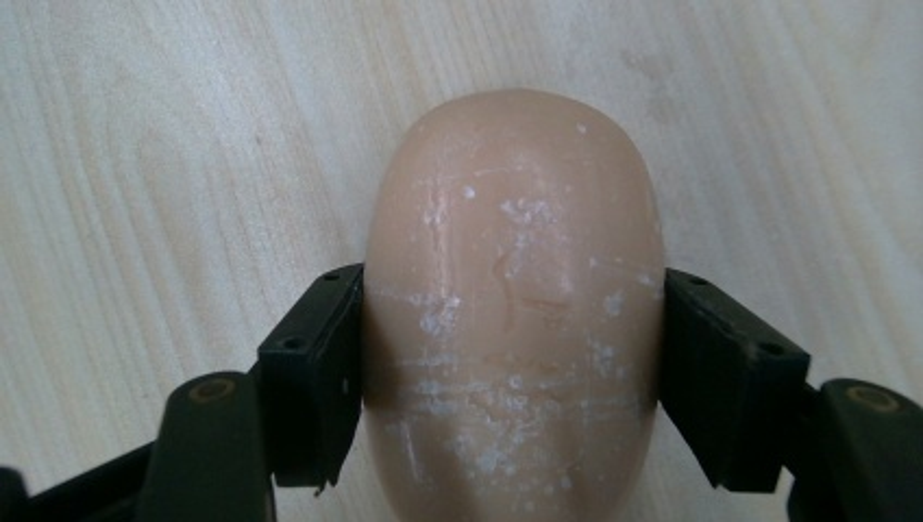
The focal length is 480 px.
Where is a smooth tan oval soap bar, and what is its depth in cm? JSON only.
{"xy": [510, 314], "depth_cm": 7.2}
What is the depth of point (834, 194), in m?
0.112
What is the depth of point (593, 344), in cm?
7.4
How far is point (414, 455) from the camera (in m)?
0.076
